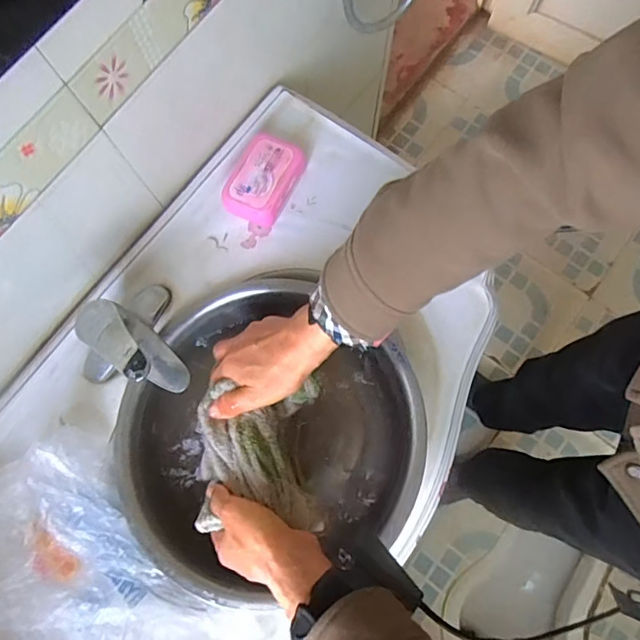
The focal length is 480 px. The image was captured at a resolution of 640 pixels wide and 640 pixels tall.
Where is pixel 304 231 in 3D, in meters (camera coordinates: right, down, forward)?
(-0.020, -0.113, 0.617)

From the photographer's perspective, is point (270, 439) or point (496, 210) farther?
point (270, 439)

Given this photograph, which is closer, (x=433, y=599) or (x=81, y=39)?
(x=81, y=39)

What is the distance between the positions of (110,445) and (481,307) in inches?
18.69

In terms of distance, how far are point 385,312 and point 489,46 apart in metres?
1.457

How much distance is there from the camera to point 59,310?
57.0 centimetres

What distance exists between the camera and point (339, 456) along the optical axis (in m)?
0.598

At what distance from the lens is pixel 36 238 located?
466mm

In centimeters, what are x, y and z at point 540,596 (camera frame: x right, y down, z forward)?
(62.3, 78.0, 139.2)

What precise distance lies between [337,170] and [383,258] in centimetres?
32.7

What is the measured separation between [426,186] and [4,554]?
1.843ft

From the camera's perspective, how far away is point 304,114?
2.121 ft

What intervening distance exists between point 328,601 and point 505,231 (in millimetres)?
271

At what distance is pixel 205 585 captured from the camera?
49.4 cm

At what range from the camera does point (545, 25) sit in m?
1.405

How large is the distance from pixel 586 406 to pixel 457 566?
700 mm

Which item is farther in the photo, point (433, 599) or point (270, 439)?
point (433, 599)

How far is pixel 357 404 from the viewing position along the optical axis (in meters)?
0.616

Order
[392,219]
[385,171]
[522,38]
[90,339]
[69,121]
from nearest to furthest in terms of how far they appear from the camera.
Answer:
[392,219] → [69,121] → [90,339] → [385,171] → [522,38]

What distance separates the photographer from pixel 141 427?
576 mm

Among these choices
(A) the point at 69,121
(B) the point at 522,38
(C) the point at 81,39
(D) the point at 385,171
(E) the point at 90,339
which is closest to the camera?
(C) the point at 81,39

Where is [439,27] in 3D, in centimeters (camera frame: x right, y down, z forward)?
(37.1, -91.1, 148.2)

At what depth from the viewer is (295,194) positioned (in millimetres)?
624
